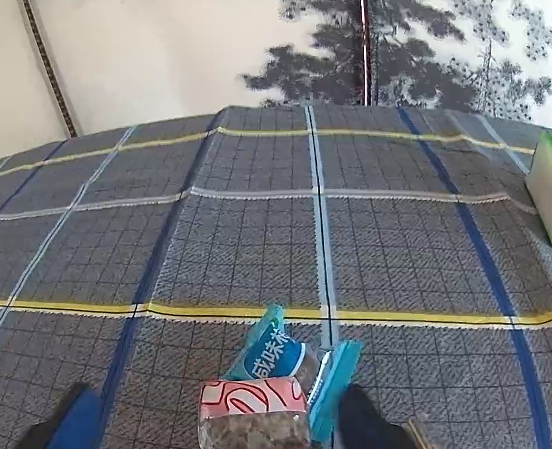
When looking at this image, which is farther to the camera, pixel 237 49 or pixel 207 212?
pixel 237 49

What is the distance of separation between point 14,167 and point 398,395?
49.5 centimetres

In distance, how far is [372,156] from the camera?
1.014 feet

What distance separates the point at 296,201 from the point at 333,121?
154 millimetres

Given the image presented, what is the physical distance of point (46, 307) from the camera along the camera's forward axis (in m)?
0.196

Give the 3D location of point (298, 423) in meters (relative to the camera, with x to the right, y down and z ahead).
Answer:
(0.008, 0.056, 0.094)

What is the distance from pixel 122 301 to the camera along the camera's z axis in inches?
7.75

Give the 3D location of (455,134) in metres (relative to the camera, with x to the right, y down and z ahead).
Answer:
(0.188, -0.099, 0.346)

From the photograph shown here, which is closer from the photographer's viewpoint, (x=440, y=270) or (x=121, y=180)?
(x=440, y=270)

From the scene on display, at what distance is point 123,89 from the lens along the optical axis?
54.5cm

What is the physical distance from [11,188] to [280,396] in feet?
1.328

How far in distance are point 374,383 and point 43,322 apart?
19.2cm

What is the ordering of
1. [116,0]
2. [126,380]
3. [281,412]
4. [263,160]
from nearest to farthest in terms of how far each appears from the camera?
1. [281,412]
2. [126,380]
3. [263,160]
4. [116,0]

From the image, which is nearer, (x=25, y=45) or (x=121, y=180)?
(x=121, y=180)

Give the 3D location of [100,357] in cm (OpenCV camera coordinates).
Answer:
(-9.1, 6.8, 16.7)

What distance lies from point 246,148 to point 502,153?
257mm

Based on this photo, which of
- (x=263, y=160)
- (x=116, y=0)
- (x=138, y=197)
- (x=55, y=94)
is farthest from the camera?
(x=55, y=94)

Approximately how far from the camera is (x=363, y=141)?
0.334 m

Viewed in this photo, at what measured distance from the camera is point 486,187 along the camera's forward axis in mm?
266

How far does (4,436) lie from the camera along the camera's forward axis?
0.412 feet

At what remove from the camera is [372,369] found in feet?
0.515

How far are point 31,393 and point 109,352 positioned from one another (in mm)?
52

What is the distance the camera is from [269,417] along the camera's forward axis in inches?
3.69
